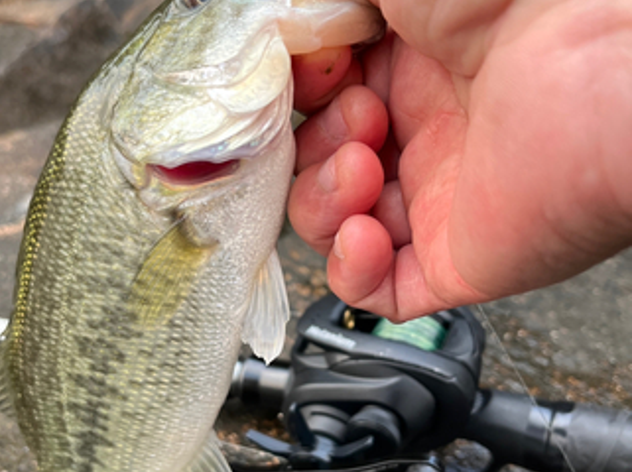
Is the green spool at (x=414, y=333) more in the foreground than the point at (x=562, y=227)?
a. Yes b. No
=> b
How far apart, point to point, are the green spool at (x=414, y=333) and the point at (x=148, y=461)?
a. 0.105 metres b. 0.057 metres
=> a
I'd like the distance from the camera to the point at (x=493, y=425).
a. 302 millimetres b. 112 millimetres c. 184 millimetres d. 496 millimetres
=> a
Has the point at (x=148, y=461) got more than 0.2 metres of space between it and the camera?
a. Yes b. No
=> a
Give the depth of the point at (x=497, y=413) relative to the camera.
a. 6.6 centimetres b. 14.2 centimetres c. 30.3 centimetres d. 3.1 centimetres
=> c
